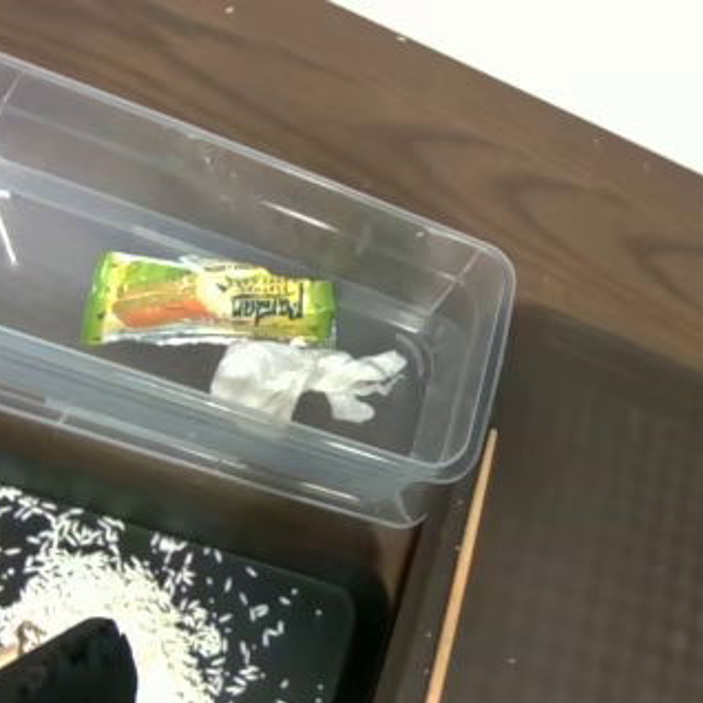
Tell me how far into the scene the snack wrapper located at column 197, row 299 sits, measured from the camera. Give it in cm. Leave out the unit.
40.9
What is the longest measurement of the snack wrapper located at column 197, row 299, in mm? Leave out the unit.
134
